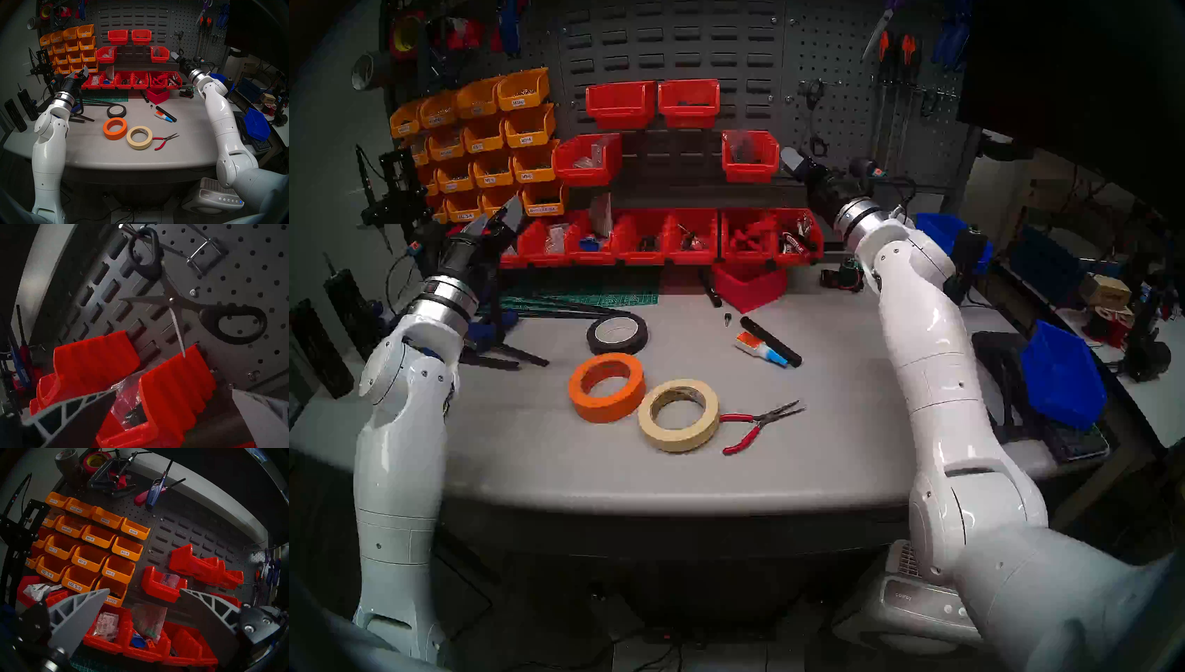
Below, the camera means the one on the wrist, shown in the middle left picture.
> Taking depth into account, what's the distance between the red bin at pixel (171, 392) and pixel (90, 290), in cm? Use a full sentence.
distance from the red bin at pixel (171, 392) to pixel (90, 290) is roughly 33.7 cm
> Pixel (287, 297) to pixel (81, 413), how far, in cm? Use a full sentence.
A straight line from pixel (287, 297) to pixel (81, 413) would be 24.6 cm long.
> Which of these is closer to the viewer: pixel (223, 320) or the red bin at pixel (171, 392)? Use a full sentence.
The nearer to the camera, of pixel (223, 320) and the red bin at pixel (171, 392), is the red bin at pixel (171, 392).
> For pixel (287, 297) and pixel (81, 413), which is farther from the camera? Use a full sentence.
Depth comparison of pixel (287, 297) and pixel (81, 413): the farther is pixel (287, 297).
> Please report the distance between the lens and pixel (90, 290). [cm] Use a full sentence.
As far as I can tell, pixel (90, 290) is 41.9 cm from the camera.
> How much extra depth does pixel (231, 403) have over pixel (268, 386), in cm? Use a full sentence.
The camera's distance to pixel (231, 403) is greater than its distance to pixel (268, 386) by 3.9 cm.
> How far away from the viewer does pixel (147, 357) sit, in cm? Use a full sentence.
Seen from the camera, pixel (147, 357) lies at a depth of 33.4 cm.
